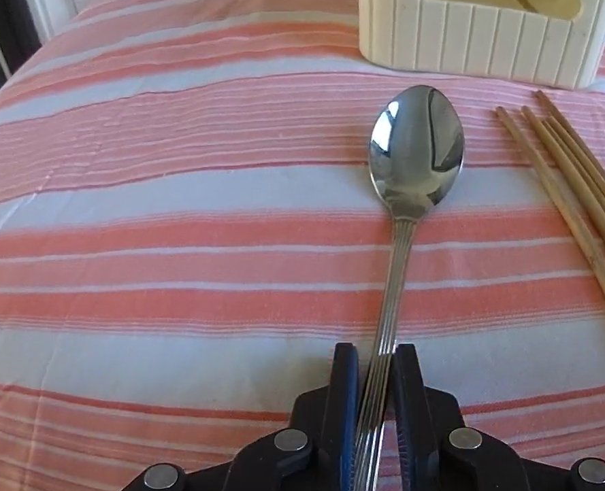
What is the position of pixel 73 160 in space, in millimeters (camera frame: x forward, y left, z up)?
(211, 132, 48)

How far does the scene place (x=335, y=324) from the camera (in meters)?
0.134

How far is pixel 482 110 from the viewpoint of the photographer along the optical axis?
198 millimetres

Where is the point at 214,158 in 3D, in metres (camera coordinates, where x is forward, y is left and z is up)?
(0.193, 0.042, 0.041)

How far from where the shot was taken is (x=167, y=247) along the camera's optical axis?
16.2 centimetres

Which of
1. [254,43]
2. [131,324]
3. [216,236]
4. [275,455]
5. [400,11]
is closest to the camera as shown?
[275,455]

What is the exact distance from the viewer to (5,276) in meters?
0.164

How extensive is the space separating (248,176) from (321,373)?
9.5 centimetres

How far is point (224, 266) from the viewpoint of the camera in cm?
15.3

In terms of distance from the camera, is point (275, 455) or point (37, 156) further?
point (37, 156)

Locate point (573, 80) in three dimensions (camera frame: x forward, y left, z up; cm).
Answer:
(20.6, -16.3, 10.5)

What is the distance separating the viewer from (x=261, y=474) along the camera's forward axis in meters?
0.065

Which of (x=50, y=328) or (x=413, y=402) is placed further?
(x=50, y=328)

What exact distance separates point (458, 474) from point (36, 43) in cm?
85.0

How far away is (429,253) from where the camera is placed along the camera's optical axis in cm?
14.7

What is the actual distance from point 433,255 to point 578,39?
0.172m

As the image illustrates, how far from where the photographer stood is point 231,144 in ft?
0.651

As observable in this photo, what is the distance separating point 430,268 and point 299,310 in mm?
48

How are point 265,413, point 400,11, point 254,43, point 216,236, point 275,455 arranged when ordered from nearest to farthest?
1. point 275,455
2. point 265,413
3. point 216,236
4. point 400,11
5. point 254,43

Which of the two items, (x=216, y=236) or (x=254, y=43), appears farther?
(x=254, y=43)

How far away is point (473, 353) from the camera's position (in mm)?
121

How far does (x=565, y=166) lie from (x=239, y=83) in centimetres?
18.4

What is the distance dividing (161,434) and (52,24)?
0.775m
